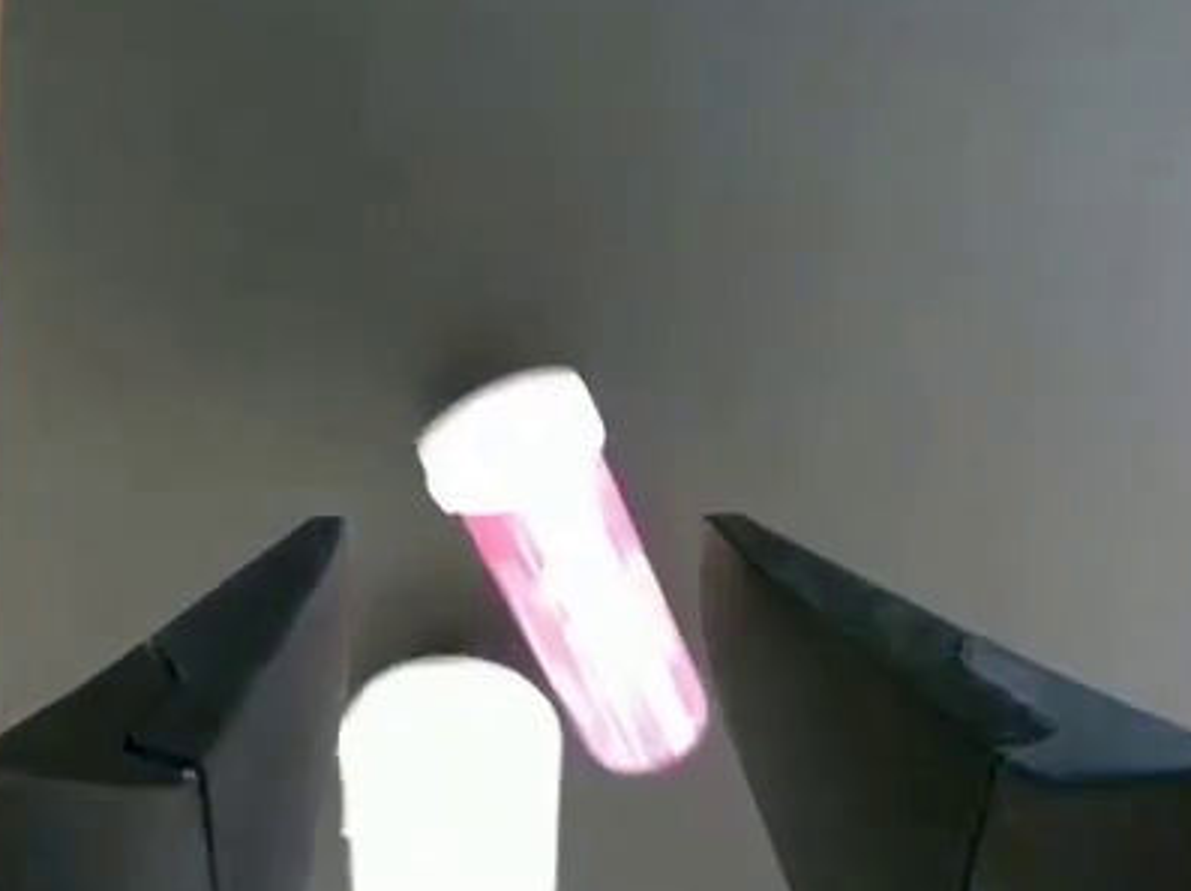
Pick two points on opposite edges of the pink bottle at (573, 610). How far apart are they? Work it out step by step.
Physical span ≈ 6.8 cm
Edges: (489, 384), (634, 772)
Span in the image = √((634 - 489)² + (772 - 384)²) = 414 px
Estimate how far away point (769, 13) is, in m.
0.143
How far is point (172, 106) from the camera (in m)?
0.142
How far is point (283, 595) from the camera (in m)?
0.086
